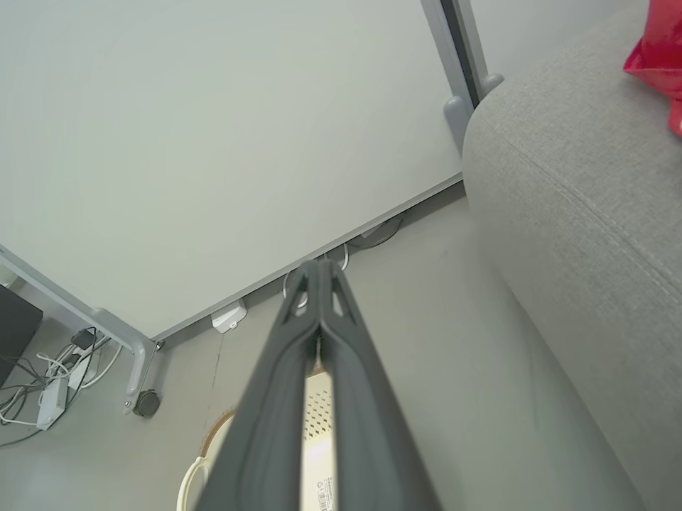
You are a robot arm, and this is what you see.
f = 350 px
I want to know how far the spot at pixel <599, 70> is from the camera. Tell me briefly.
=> Depth: 305 millimetres.
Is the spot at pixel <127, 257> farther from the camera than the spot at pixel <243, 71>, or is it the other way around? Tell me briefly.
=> The spot at pixel <127, 257>, I'd say.
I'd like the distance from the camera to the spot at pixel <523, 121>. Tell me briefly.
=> It's about 335 millimetres away.
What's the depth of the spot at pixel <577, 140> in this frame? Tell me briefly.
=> Roughly 275 millimetres.
